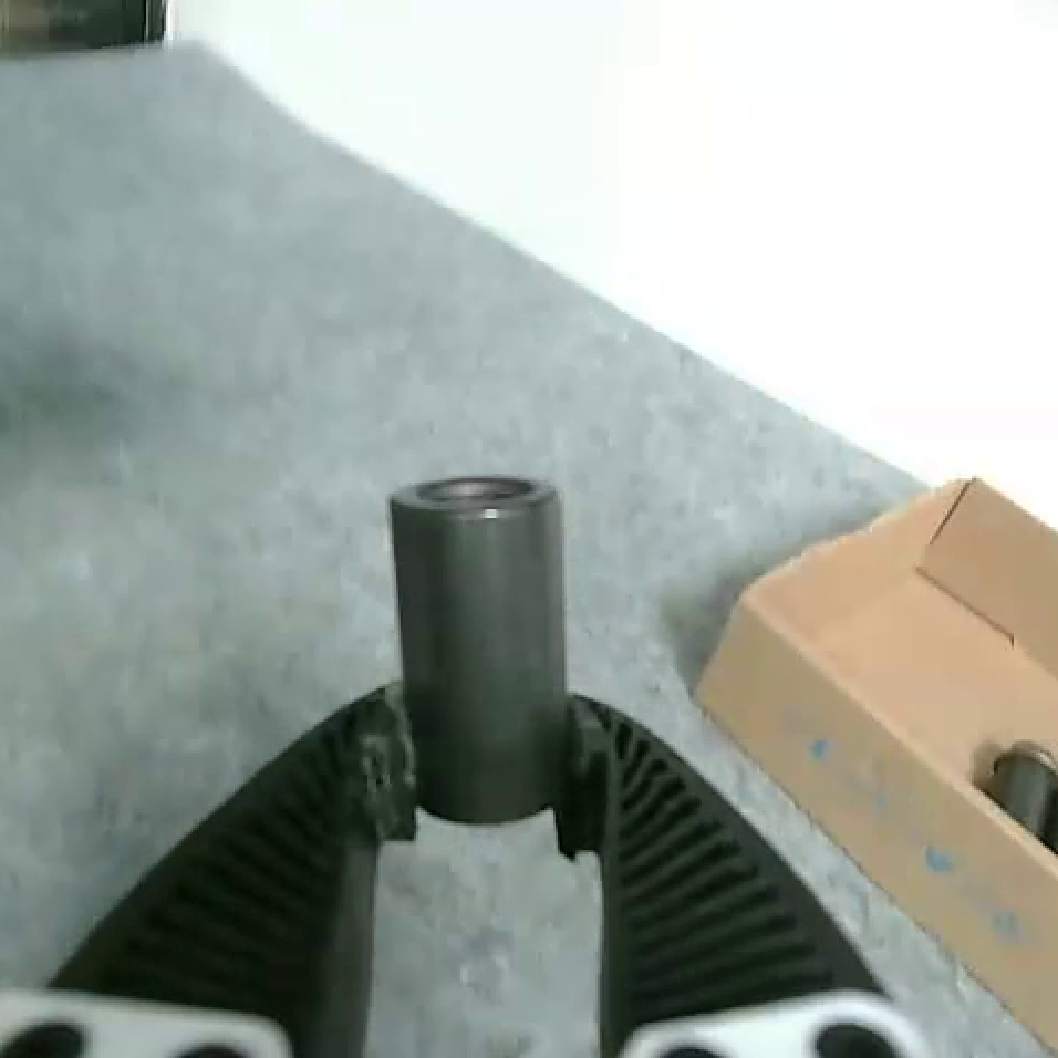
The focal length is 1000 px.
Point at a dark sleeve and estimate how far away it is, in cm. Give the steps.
Pixel: (476, 651)
Opposite edges: (400, 655), (566, 644)
Apparent span = √((566 − 400)² + (655 − 644)²) = 166 px
Actual span ≈ 2.0 cm
Distance = focal length × actual span / apparent span = 1000 × 2.0 / 166 = 12.0 cm
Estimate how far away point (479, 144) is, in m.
0.579
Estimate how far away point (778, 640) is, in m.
0.300
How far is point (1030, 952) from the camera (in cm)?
26.4
